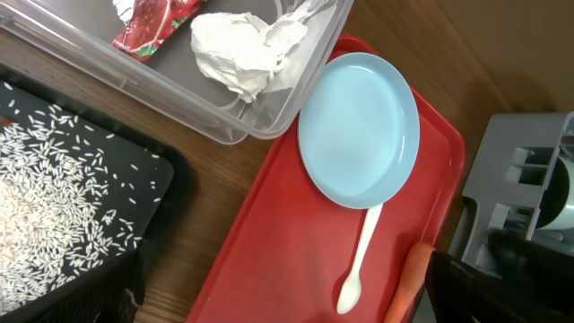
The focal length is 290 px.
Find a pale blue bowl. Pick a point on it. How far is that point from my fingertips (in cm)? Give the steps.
Where the fingertips would meet: pixel (284, 265), depth ≈ 9.5 cm
Pale blue bowl: pixel (360, 130), depth ≈ 36.5 cm
Ahead = object depth − fingertip depth = 36.5 − 9.5 = 27.0 cm
Right of the fingertips ≈ 9.2 cm
Down from the fingertips ≈ -7.4 cm
Distance = √(ahead² + right² + down²) = √(27.0² + 9.2² + (-7.4)²) = 29.5 cm
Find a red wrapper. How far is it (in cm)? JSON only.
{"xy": [160, 14], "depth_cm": 24.5}
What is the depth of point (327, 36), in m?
0.222
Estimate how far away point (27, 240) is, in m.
0.225
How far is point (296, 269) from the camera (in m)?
0.337
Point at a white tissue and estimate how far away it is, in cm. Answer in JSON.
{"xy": [242, 48], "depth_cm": 24.4}
